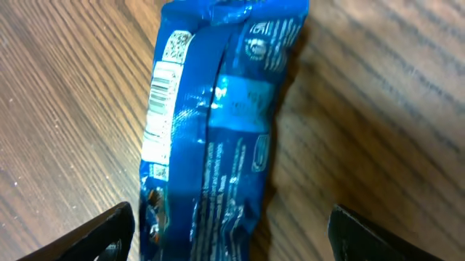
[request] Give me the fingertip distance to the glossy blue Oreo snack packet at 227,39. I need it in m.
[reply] Roughly 0.067 m.
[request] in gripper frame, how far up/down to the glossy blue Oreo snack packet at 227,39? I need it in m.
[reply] Up: 0.066 m.
